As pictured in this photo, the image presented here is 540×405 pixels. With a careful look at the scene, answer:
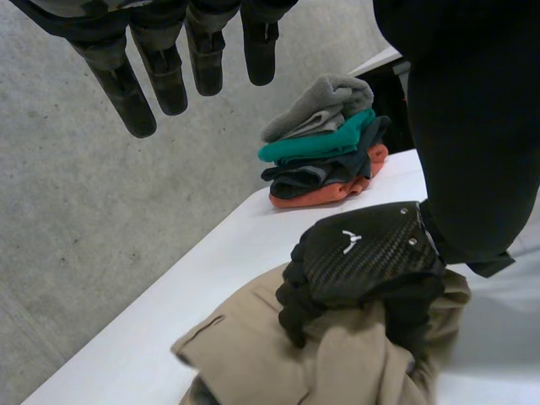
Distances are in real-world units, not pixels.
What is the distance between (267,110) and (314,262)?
0.981m

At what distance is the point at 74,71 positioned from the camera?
66.3cm

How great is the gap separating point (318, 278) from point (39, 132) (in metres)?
0.618

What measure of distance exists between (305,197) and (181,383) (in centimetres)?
41.0

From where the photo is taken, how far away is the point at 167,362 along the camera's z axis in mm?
437

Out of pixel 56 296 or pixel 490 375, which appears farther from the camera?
pixel 56 296

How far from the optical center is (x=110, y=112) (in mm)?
710

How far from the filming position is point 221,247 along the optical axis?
0.726 metres

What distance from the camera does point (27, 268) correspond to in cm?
55.6

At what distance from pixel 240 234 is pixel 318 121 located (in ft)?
0.990

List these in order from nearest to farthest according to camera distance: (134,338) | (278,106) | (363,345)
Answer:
1. (363,345)
2. (134,338)
3. (278,106)

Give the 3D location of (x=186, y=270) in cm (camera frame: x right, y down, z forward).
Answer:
(-18.1, 13.9, 70.7)

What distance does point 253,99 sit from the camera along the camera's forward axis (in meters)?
1.095

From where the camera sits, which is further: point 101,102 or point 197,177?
point 197,177

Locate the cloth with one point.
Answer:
(337, 364)

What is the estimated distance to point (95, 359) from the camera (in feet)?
1.754

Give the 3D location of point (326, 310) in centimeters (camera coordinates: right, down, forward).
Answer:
(3.9, 7.5, 23.5)

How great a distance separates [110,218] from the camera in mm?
677
